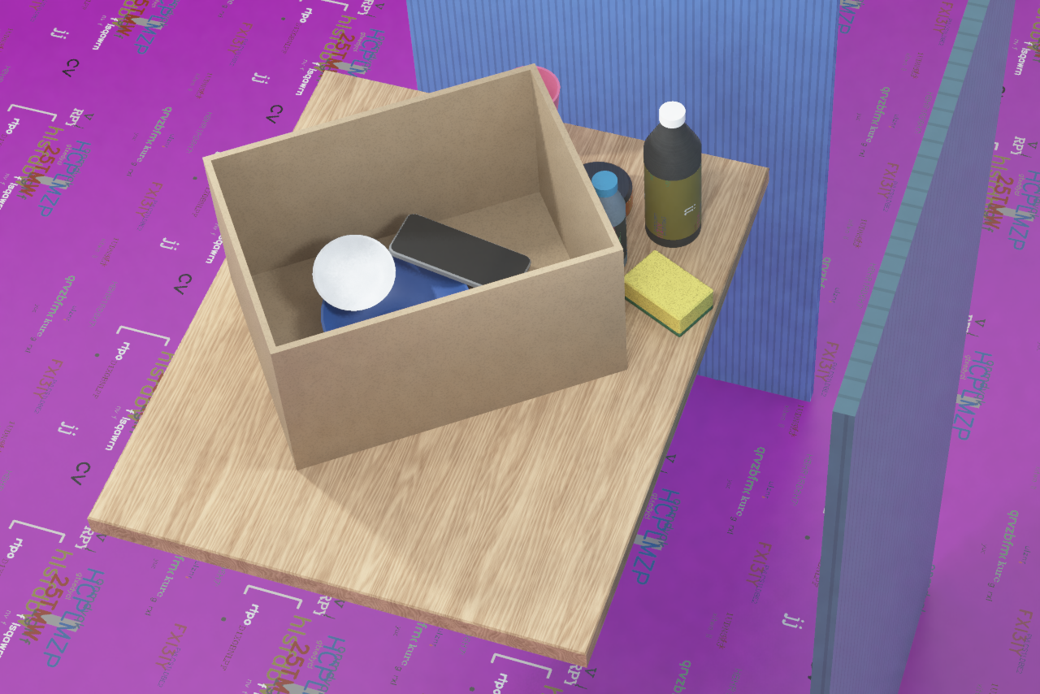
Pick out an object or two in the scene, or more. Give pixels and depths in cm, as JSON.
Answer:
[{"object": "bottle", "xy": [673, 180], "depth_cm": 286.1}, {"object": "bowl", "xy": [353, 272], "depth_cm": 289.2}]

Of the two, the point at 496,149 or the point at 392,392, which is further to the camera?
the point at 496,149

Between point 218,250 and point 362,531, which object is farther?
point 218,250

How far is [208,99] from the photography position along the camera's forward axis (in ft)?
14.250

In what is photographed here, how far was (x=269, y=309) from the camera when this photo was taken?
2934 mm

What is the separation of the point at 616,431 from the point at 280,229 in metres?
0.474

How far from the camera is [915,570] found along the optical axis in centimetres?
329.6

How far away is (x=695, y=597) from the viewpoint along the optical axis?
3673 mm

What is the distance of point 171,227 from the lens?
416.8 cm

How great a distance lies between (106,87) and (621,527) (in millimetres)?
1972

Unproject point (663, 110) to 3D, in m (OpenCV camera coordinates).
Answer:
(0.165, -0.272, 2.819)

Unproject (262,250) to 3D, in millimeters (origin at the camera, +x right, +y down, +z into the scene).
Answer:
(-308, -115, 2938)

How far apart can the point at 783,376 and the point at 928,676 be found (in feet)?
1.786

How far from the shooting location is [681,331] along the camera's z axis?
2870 millimetres

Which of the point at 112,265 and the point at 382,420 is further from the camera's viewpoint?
the point at 112,265

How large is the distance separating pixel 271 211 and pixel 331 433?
11.73 inches

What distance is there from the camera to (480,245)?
9.567 feet

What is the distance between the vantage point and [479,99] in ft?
9.383
